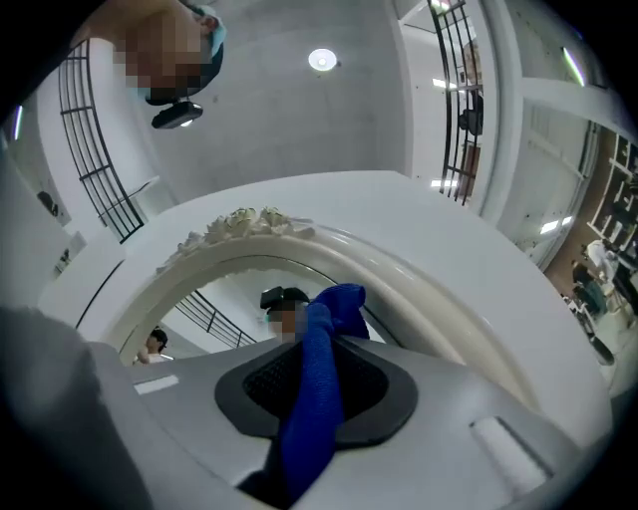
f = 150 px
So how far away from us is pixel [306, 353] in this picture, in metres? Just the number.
0.085
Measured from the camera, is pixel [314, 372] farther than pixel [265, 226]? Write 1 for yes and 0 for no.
0
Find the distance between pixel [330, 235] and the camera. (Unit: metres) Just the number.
0.167
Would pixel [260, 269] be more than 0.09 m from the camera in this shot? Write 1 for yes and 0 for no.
1
